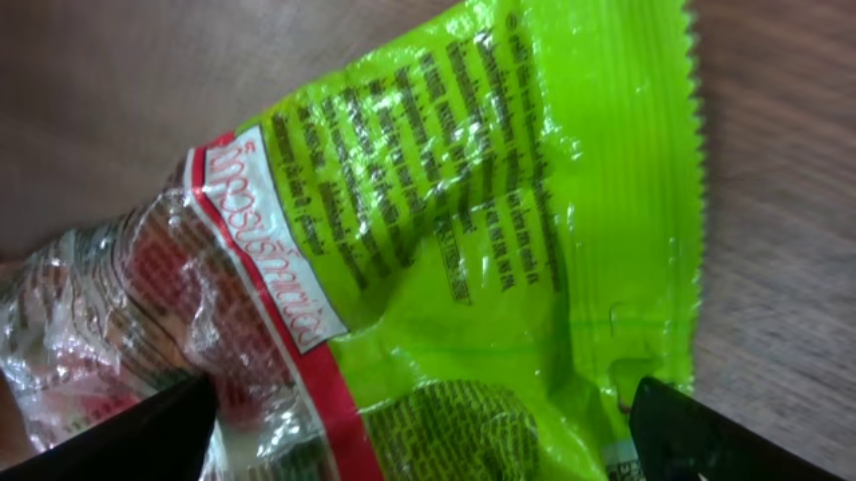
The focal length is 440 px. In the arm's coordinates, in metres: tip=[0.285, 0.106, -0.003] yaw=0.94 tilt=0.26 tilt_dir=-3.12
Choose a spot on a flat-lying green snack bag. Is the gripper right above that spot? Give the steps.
Flat-lying green snack bag: at (411, 258)
Spot straight below the gripper: (422, 398)
Offset right in the image ≈ -0.003 m
Offset up in the image ≈ 0.031 m
Image right, in the arm's axes = (cos(yaw), sin(yaw)) = (cos(0.94), sin(0.94)) = (0.590, 0.808)
Image up, in the arm's axes = (-sin(yaw), cos(yaw)) = (-0.808, 0.590)
Move = offset right × image right + offset up × image up = -0.003 × (0.590, 0.808) + 0.031 × (-0.808, 0.590) = (-0.027, 0.016) m
Target = tip + move = (0.285, 0.106) + (-0.027, 0.016) = (0.258, 0.122) m
Length of the move = √((-0.027)² + 0.016²) = 0.031 m
Lined up (within 0.02 m)? 0.031 ≥ 0.02, so no
